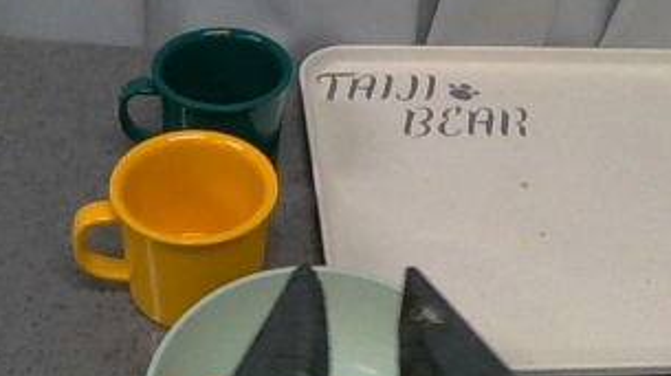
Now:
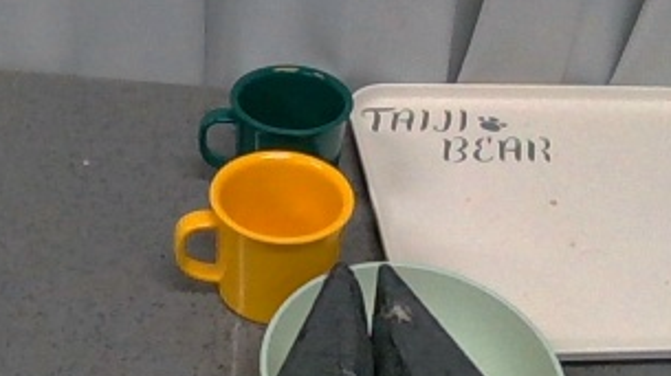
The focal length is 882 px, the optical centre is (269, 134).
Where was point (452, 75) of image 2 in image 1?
[420, 35]
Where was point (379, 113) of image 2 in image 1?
[336, 78]
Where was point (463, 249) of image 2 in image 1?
[416, 240]
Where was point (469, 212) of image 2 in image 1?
[428, 196]
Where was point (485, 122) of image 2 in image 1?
[455, 89]
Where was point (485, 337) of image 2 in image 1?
hidden
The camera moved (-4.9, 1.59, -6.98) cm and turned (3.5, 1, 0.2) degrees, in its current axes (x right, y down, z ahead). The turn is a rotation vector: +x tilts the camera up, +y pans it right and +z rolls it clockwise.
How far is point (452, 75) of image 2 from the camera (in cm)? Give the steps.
Match in image 1: (420, 35)
Lens distortion: small
With the camera's turn undone = (420, 35) rotated by (-3.5, -1, -0.2) degrees = (403, 89)
Disparity in x = 403 - 452 = -49 px
Pixels from centre = 403 - 269 = 134 px
Depth = (focal length * move right - pixels from centre * move ahead) / disparity = (882 * (-4.9) - 134 * (-6.98)) / (-49) = (-4321.8 - (-935.32)) / (-49) = -3386.48 / (-49) = 69.1 cm
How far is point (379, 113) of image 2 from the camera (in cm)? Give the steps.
Match in image 1: (336, 78)
Lens distortion: small
With the camera's turn undone = (336, 78) rotated by (-3.5, -1, -0.2) degrees = (320, 132)
Disparity in x = 320 - 379 = -59 px
Pixels from centre = 320 - 269 = 51 px
Depth = (focal length * move right - pixels from centre * move ahead) / disparity = (882 * (-4.9) - 51 * (-6.98)) / (-59) = (-4321.8 - (-355.98)) / (-59) = -3965.82 / (-59) = 67.2 cm
